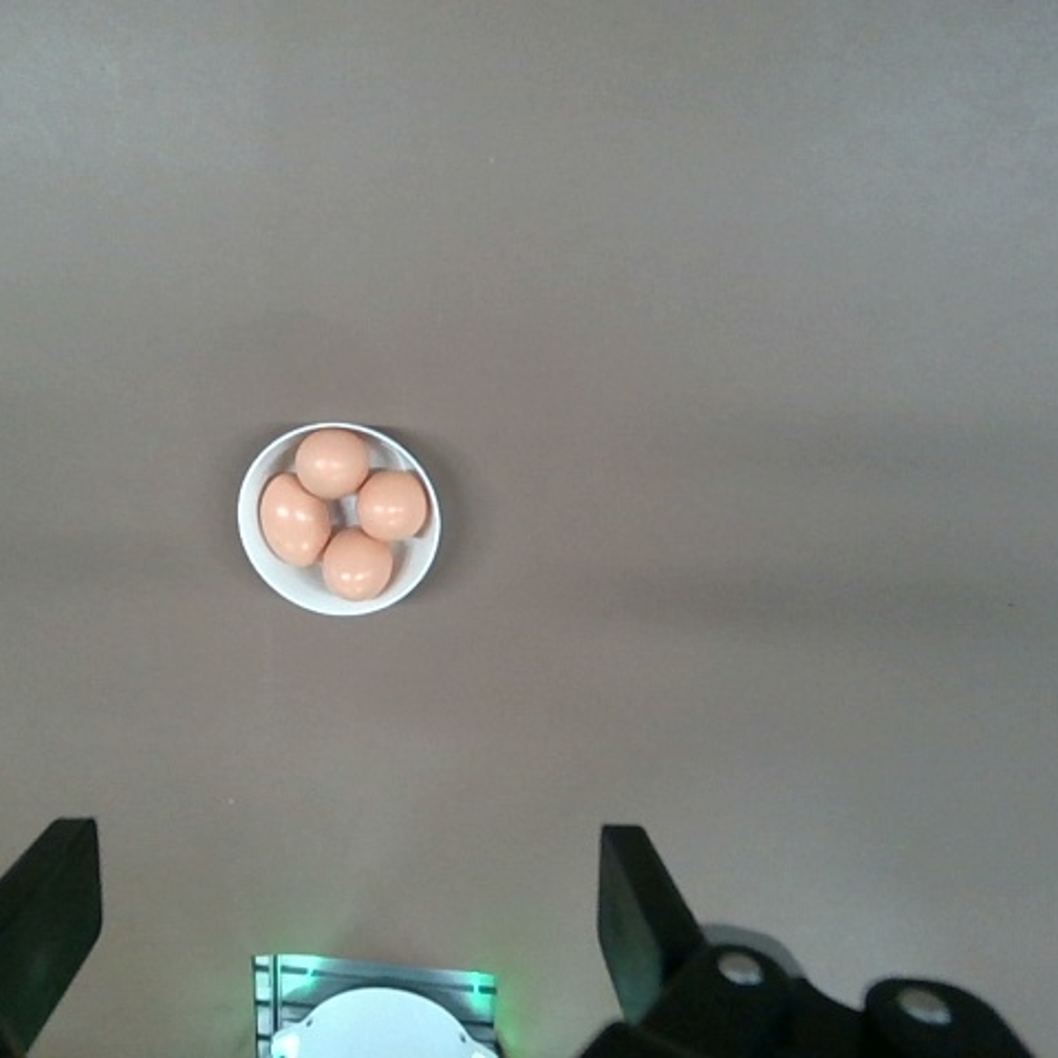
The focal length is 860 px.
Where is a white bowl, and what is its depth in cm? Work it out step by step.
Location: (298, 583)
Endpoints: (239, 520), (439, 520)
Apparent span = 439 - 239 = 200 px
Physical span: about 11.9 cm
Distance from the camera = focal length * physical span / apparent span = 860 * 11.9 / 200 = 51.2 cm
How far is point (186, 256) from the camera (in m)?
0.496
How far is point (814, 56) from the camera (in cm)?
43.5
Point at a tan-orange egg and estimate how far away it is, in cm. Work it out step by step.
Location: (355, 560)
Endpoints: (325, 551), (386, 581)
Apparent span = sqrt((386 - 325)^2 + (581 - 551)^2) = 68 px
Physical span: about 4.1 cm
Distance from the camera = focal length * physical span / apparent span = 860 * 4.1 / 68 = 51.9 cm
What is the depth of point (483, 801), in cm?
61.1
